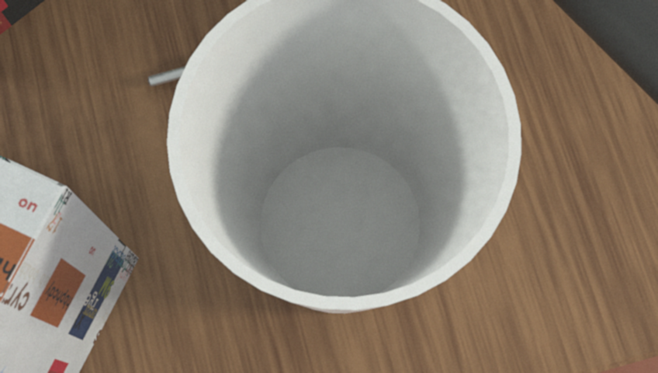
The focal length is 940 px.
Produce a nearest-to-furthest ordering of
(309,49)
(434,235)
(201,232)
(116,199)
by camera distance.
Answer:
1. (201,232)
2. (309,49)
3. (434,235)
4. (116,199)

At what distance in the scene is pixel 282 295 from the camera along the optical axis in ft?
0.725

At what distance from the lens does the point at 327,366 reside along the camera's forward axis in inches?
12.42

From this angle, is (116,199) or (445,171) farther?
(116,199)

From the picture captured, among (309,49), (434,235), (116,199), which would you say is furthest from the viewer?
(116,199)

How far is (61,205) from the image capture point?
0.780ft

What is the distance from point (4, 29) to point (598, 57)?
21.8 cm

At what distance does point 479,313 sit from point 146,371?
0.114 m

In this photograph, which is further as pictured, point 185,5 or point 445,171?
point 185,5

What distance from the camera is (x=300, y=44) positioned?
0.872 ft

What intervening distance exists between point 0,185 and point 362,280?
13.0 cm

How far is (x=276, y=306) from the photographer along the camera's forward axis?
1.053 feet

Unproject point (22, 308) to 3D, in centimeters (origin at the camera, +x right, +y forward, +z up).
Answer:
(-7.9, 24.2, -3.1)

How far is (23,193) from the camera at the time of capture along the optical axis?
0.767ft

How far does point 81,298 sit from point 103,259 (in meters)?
0.013

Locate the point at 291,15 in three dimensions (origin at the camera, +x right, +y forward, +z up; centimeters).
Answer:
(-1.0, 25.2, 4.5)

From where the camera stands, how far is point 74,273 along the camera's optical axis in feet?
0.879

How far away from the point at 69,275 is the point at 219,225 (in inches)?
1.94

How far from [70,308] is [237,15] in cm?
10.3

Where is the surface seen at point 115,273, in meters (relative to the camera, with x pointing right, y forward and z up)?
(-0.069, 0.306, -0.028)

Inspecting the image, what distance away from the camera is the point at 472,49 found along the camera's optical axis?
0.240 meters

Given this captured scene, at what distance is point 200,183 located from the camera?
0.246 meters
